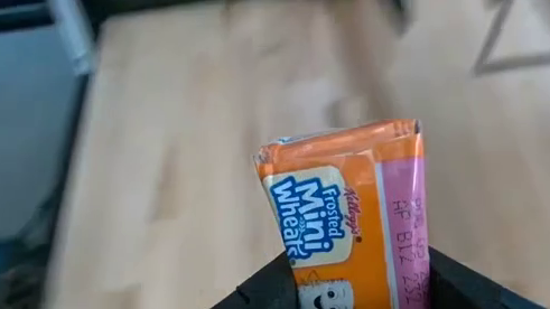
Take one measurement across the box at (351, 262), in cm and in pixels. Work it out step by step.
Physical size ~ 3.1 cm
Opposite edges: (291, 267), (426, 257)
Size in the image = sqrt((426 - 291)**2 + (267 - 257)**2) = 135 px
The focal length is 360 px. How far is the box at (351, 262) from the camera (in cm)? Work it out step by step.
Depth = focal length * physical size / size in the image = 360 * 3.1 / 135 = 8.3 cm
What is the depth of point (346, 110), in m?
0.447
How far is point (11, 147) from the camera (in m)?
0.468
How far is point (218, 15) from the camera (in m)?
0.539
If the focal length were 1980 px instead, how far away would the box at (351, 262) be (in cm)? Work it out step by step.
Depth = focal length * physical size / size in the image = 1980 * 3.1 / 135 = 45.5 cm
